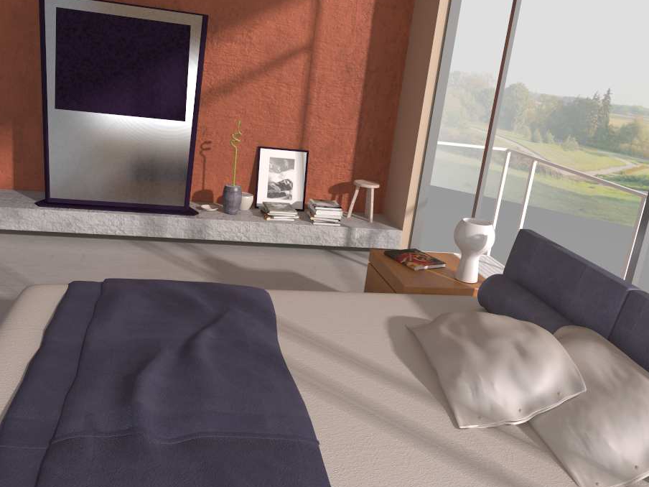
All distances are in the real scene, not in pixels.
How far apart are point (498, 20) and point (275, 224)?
1811cm

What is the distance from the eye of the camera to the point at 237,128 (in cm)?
563

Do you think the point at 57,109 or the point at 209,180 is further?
the point at 209,180

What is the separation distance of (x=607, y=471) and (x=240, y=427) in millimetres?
1098

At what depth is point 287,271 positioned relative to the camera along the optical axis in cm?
506

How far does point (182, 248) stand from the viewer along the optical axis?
17.4 feet

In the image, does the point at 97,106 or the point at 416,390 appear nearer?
the point at 416,390

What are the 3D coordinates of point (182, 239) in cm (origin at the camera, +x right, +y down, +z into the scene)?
(-122, -3, 552)

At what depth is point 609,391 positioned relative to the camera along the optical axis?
206 centimetres

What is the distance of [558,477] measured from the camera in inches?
73.6

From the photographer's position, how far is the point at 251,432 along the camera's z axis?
1867 millimetres

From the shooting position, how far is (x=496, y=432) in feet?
6.79

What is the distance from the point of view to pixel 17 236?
5.07m

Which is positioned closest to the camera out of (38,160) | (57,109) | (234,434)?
(234,434)

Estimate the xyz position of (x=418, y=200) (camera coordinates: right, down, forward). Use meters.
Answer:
(0.83, -0.37, 5.56)

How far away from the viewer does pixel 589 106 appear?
20.1 meters

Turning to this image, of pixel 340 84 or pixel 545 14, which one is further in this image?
pixel 545 14

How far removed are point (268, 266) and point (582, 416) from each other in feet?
11.0

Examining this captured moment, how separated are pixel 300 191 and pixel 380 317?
312 cm

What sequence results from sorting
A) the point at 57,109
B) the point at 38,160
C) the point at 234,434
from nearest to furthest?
the point at 234,434 → the point at 57,109 → the point at 38,160

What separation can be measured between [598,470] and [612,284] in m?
0.89

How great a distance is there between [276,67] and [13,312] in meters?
3.62

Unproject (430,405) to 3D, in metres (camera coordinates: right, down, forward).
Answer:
(0.36, 0.56, 2.18)
